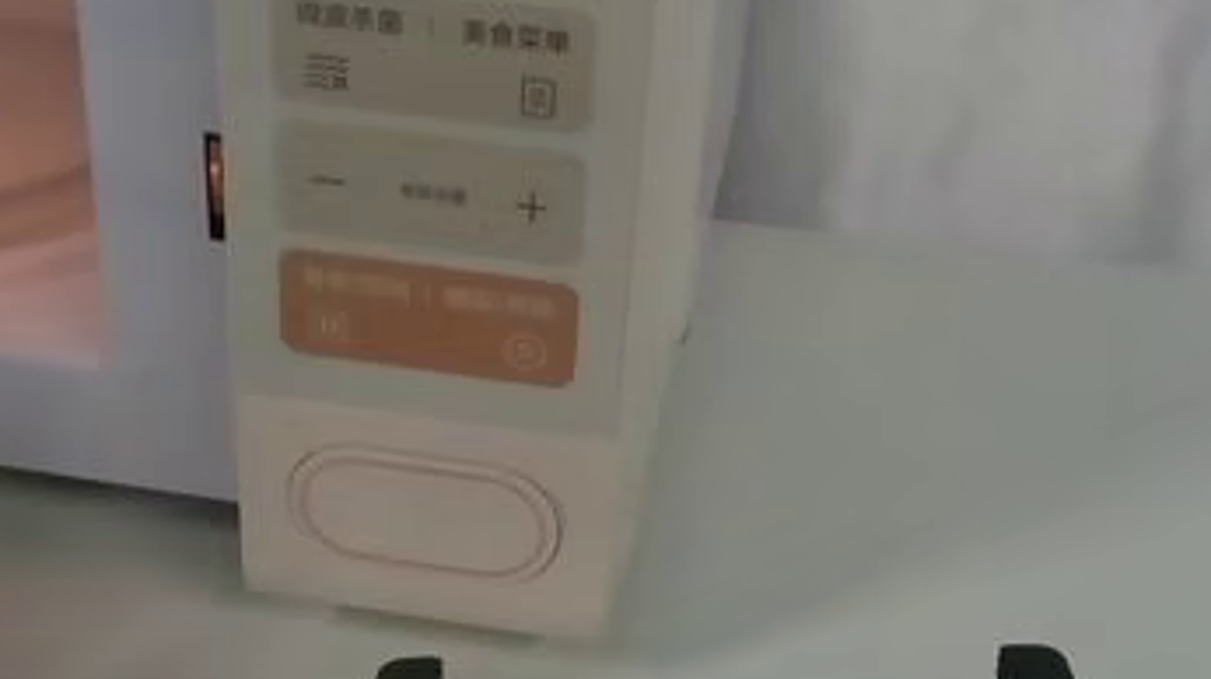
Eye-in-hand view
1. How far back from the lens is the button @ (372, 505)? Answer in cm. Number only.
28.4
